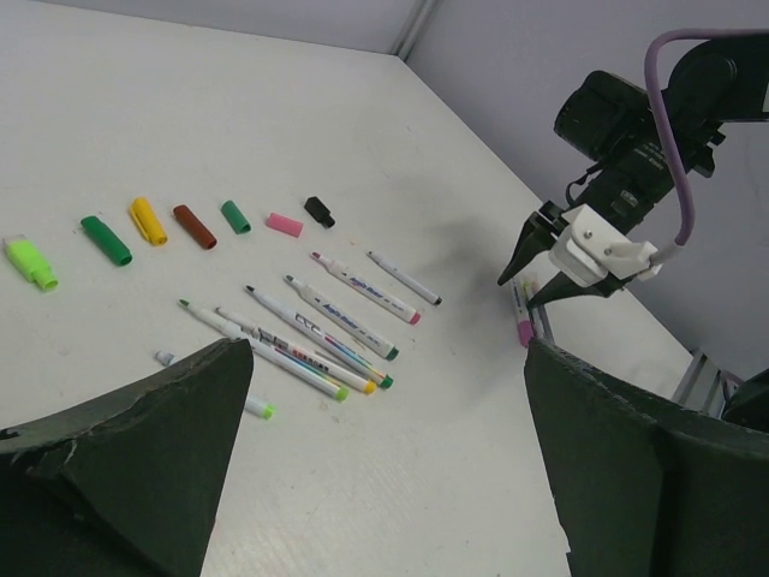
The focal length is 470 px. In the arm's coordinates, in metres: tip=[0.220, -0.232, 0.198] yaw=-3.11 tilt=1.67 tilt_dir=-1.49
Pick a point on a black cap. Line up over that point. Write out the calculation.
Black cap: at (314, 204)
Going straight down, the gripper lands at: (236, 530)
Offset right in the picture ≈ -0.002 m
Offset up in the picture ≈ 0.291 m
Picture right, in the arm's axes = (cos(yaw), sin(yaw)) = (cos(-3.11), sin(-3.11)) = (-1.000, -0.032)
Picture up, in the arm's axes = (-sin(yaw), cos(yaw)) = (0.032, -1.000)
Move = offset right · picture right + offset up · picture up = -0.002 · (-1.000, -0.032) + 0.291 · (0.032, -1.000) = (0.011, -0.291) m
Target = tip + move = (0.220, -0.232) + (0.011, -0.291) = (0.231, -0.523) m
Distance to move = √(0.011² + (-0.291)²) = 0.291 m
Lined up before moving (within 0.02 m)? 0.291 ≥ 0.02, so no
